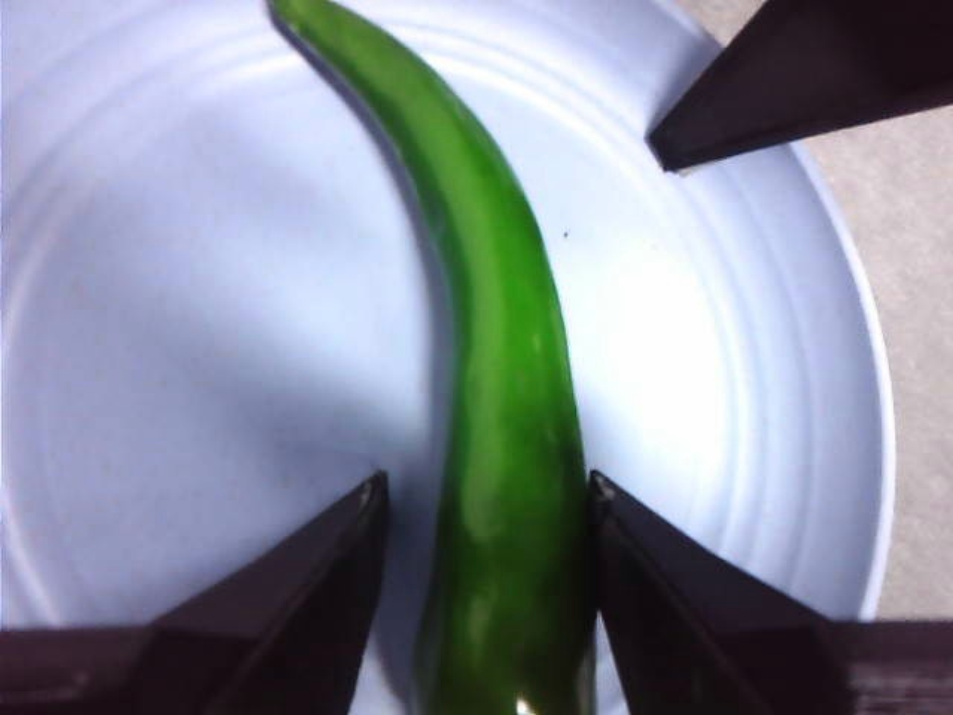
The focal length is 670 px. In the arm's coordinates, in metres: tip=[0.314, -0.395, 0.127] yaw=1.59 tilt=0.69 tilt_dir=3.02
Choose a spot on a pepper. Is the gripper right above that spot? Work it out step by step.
Pepper: pixel (508, 386)
Going straight down, the gripper lands at: (487, 495)
Offset right in the picture ≈ 0.002 m
Offset up in the picture ≈ 0.018 m
Picture right, in the arm's axes = (cos(yaw), sin(yaw)) = (cos(1.59), sin(1.59)) = (-0.019, 1.000)
Picture up, in the arm's axes = (-sin(yaw), cos(yaw)) = (-1.000, -0.019)
Move = offset right * picture right + offset up * picture up = 0.002 * (-0.019, 1.000) + 0.018 * (-1.000, -0.019) = (-0.018, 0.002) m
Target = tip + move = (0.314, -0.395) + (-0.018, 0.002) = (0.296, -0.393) m
Length of the move = sqrt((-0.018)^2 + 0.002^2) = 0.018 m
Lined up (within 0.02 m)? 0.018 < 0.02, so yes
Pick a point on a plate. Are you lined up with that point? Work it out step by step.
Plate: pixel (179, 300)
Going straight down, the gripper lands at: (487, 495)
Offset right in the picture ≈ -0.065 m
Offset up in the picture ≈ 0.041 m
Picture right, in the arm's axes = (cos(yaw), sin(yaw)) = (cos(1.59), sin(1.59)) = (-0.019, 1.000)
Picture up, in the arm's axes = (-sin(yaw), cos(yaw)) = (-1.000, -0.019)
Move = offset right * picture right + offset up * picture up = -0.065 * (-0.019, 1.000) + 0.041 * (-1.000, -0.019) = (-0.040, -0.066) m
Target = tip + move = (0.314, -0.395) + (-0.040, -0.066) = (0.274, -0.461) m
Length of the move = sqrt((-0.040)^2 + (-0.066)^2) = 0.077 m
Lined up (within 0.02 m)? 0.077 >= 0.02, so no
